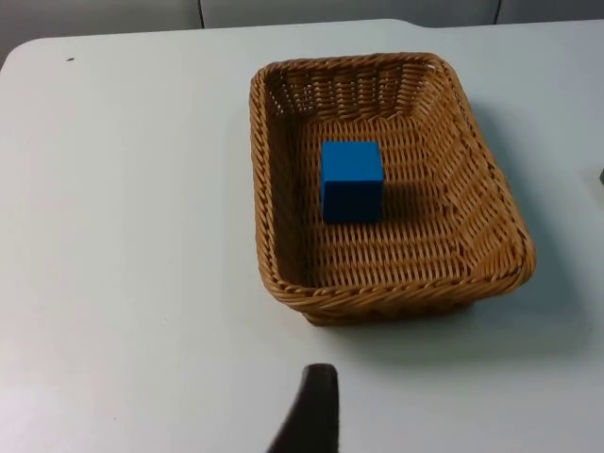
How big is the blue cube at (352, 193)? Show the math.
Actual span ≈ 7.2 cm
Opposite edges: (352, 141), (352, 223)
Span in the image = 223 - 141 = 82 px
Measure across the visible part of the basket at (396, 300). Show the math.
Actual span ≈ 19.9 cm
Opposite edges: (254, 198), (502, 175)
Span in the image = sqrt((502 - 254)^2 + (198 - 175)^2) = 249 px
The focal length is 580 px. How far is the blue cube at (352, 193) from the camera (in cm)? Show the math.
Depth = focal length * actual span / span in the image = 580 * 7.2 / 82 = 50.9 cm
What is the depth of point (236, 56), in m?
0.709
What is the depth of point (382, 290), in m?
0.398
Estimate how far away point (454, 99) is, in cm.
53.8
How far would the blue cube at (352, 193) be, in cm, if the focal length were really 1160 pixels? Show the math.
Depth = focal length * actual span / span in the image = 1160 * 7.2 / 82 = 101.9 cm
